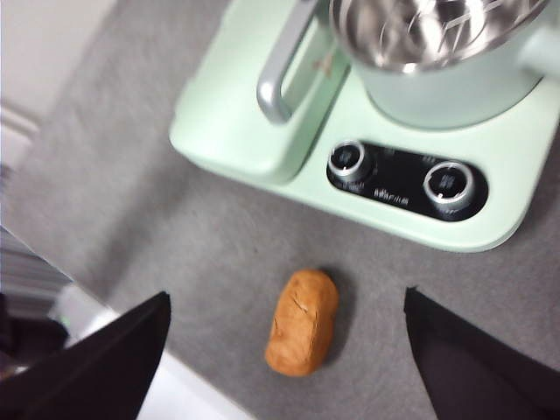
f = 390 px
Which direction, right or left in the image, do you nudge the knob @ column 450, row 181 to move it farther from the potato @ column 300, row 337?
right

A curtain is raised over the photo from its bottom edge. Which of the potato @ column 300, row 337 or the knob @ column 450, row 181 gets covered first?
the potato

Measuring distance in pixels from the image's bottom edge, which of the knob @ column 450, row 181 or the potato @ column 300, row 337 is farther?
the knob

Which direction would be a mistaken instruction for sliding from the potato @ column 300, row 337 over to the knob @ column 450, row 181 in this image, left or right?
left

